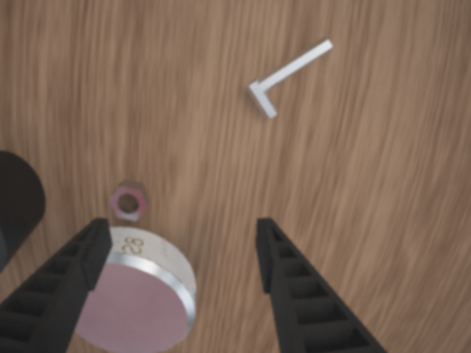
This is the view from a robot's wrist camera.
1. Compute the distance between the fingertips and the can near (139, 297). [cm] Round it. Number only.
6
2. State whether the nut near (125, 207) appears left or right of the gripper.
left
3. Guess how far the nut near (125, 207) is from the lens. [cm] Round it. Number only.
19
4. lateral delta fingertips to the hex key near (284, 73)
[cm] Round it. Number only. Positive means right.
5
